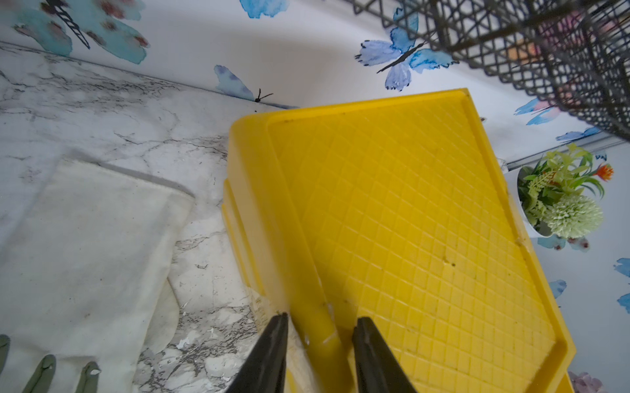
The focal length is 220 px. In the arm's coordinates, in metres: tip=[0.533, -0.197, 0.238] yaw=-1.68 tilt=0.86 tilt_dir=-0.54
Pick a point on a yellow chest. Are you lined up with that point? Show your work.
Yellow chest: pixel (409, 238)
Where the gripper would land if lowered vertically: (318, 325)
Error right in the picture ≈ 0.054 m
Error up in the picture ≈ 0.037 m
Picture right, in the arm's axes = (cos(yaw), sin(yaw)) = (cos(-1.68), sin(-1.68)) = (-0.109, -0.994)
Picture up, in the arm's axes = (-sin(yaw), cos(yaw)) = (0.994, -0.109)
Move = error right * picture right + error up * picture up = 0.054 * (-0.109, -0.994) + 0.037 * (0.994, -0.109) = (0.031, -0.058) m
Target = tip + move = (0.533, -0.197) + (0.031, -0.058) = (0.564, -0.255) m
Distance to move = sqrt(0.031^2 + (-0.058)^2) = 0.066 m
Lined up (within 0.02 m)? 0.066 >= 0.02, so no
